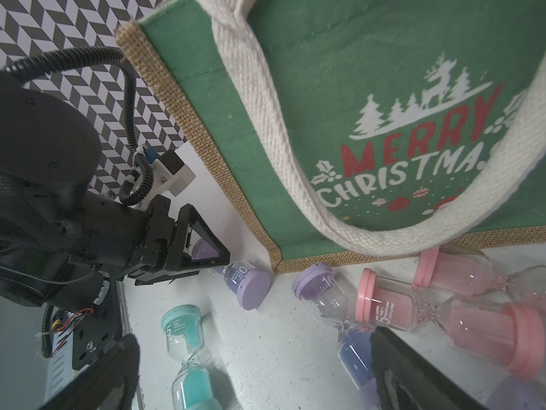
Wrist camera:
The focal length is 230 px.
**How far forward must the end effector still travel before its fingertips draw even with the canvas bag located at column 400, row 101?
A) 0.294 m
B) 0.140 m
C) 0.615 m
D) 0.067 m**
D) 0.067 m

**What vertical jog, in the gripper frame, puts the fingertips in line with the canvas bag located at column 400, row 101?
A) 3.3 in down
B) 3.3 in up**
B) 3.3 in up

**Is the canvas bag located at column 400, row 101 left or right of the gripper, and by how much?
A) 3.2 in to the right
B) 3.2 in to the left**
A) 3.2 in to the right

